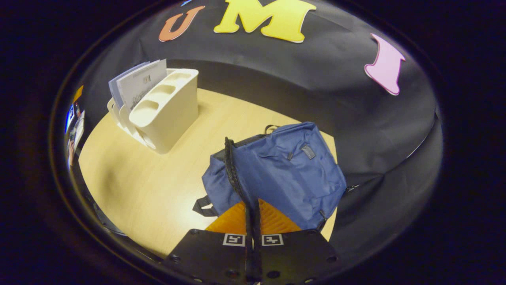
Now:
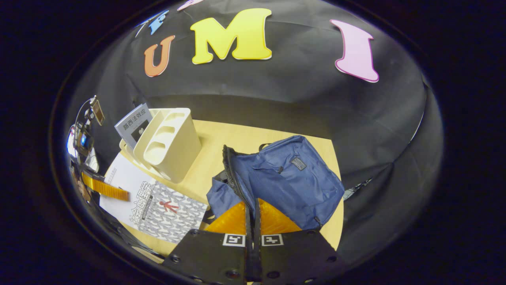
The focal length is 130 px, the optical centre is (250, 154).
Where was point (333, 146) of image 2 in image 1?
[334, 143]
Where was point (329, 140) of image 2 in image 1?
[332, 137]
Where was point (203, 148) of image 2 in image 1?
[200, 117]
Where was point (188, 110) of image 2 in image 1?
[196, 71]
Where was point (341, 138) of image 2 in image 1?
[344, 138]
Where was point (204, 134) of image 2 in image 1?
[204, 103]
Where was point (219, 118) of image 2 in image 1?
[224, 90]
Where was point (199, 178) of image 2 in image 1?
[189, 151]
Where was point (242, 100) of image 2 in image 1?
[256, 75]
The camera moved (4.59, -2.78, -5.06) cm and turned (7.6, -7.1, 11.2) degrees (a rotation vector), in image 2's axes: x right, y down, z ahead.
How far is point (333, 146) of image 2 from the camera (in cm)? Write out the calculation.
In image 1: (334, 143)
Lens distortion: too large to triangulate
Depth ~ 48.3 cm
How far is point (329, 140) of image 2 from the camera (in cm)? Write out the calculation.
In image 1: (332, 137)
Lens distortion: too large to triangulate
Depth ~ 50.1 cm
